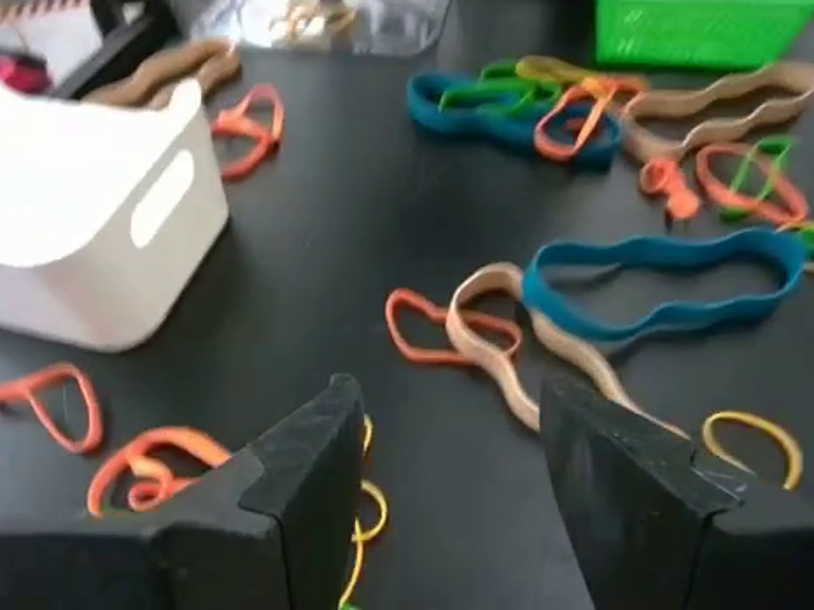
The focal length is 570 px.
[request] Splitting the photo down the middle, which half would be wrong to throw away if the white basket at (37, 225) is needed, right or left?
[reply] Left
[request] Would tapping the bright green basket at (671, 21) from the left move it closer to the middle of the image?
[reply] No
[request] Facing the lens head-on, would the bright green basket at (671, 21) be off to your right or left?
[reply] Left
